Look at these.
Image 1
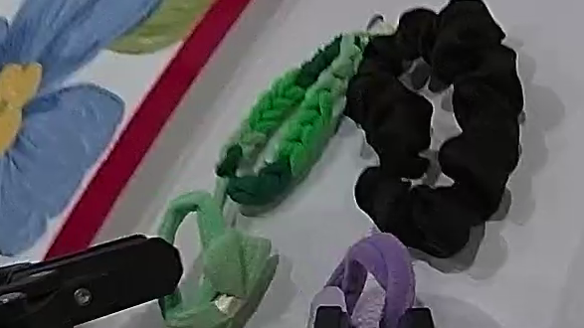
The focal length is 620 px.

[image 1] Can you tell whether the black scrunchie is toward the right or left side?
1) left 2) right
2
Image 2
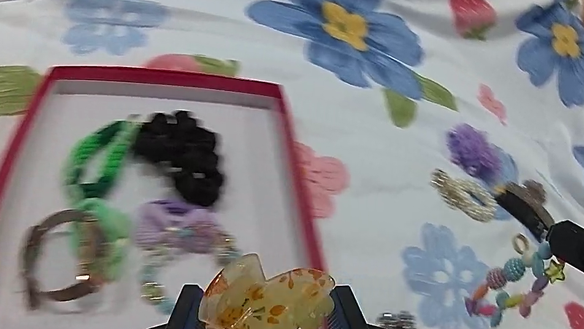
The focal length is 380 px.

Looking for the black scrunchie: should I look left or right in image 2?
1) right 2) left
2
